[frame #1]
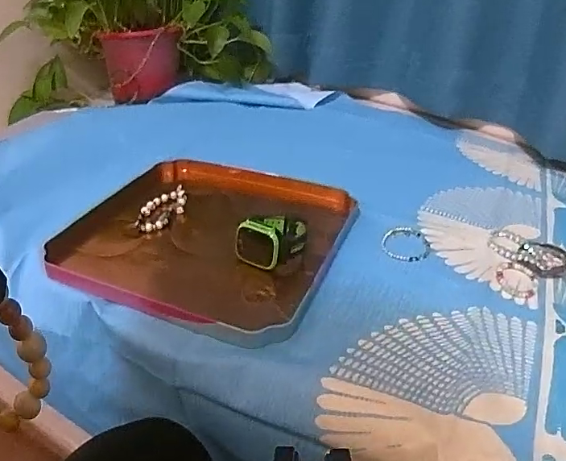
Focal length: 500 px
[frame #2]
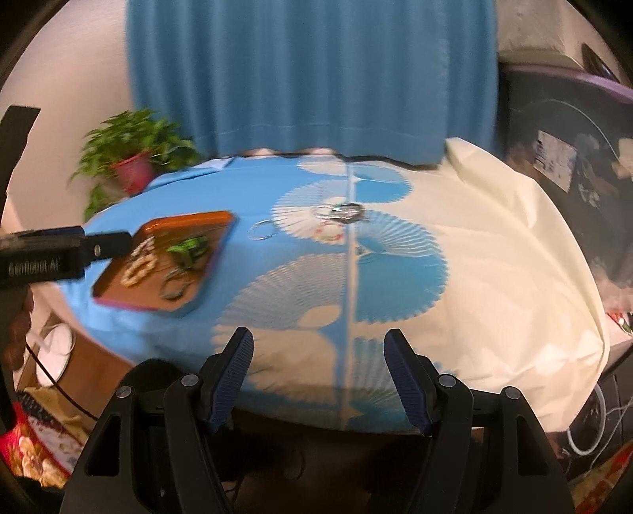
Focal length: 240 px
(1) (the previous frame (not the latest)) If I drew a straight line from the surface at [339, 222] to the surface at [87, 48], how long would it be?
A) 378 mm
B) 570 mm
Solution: B
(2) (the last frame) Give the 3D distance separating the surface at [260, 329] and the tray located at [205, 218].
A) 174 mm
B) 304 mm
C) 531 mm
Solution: B
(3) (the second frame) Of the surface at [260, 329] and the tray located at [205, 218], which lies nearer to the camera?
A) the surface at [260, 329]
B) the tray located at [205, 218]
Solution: A
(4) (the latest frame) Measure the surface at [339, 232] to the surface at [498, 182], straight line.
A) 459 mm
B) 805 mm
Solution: A
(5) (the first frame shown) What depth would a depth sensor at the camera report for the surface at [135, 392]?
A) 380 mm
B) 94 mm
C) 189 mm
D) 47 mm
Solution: A
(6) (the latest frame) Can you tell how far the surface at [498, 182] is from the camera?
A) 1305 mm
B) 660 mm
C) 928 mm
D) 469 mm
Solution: D
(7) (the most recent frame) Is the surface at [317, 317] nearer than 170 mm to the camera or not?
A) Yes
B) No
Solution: B
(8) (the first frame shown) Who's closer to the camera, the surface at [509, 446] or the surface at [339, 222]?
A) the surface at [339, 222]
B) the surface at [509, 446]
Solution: B
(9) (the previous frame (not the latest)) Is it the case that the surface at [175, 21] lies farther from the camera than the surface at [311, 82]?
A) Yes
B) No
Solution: B
